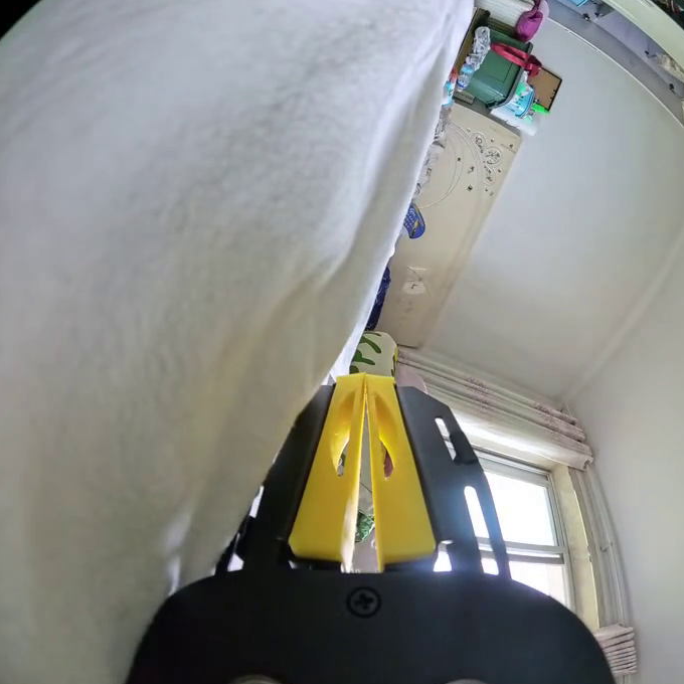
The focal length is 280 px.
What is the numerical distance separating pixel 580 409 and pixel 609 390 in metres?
0.459

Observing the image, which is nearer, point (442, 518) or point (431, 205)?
point (442, 518)

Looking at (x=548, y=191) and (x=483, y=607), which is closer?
(x=483, y=607)

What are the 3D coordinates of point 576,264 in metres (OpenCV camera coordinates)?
(2.303, -0.883, 2.207)

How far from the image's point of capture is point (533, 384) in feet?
9.866

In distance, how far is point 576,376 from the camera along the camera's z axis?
2.848m

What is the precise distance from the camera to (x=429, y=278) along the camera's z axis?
252.8cm

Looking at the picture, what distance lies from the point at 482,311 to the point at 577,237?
49.59 inches

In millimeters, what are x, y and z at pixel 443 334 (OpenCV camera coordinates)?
(1048, -98, 2842)

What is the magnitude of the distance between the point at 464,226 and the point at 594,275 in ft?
5.160

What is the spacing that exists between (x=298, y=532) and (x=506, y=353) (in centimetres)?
333.2

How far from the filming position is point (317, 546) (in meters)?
0.054

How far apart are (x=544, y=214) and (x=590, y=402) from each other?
230.1 cm

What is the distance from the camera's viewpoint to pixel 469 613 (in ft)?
0.107

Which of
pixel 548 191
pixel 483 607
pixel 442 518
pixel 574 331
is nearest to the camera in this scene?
pixel 483 607

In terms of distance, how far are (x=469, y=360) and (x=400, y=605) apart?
10.662 feet

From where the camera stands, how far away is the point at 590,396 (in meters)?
2.602

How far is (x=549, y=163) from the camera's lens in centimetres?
181.8

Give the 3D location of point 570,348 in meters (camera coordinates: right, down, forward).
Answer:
(2.671, -0.024, 2.669)

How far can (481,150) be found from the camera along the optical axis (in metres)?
1.847

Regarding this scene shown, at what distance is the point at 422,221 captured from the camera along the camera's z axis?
2227mm

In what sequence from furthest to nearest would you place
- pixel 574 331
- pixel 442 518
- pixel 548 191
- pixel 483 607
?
1. pixel 574 331
2. pixel 548 191
3. pixel 442 518
4. pixel 483 607
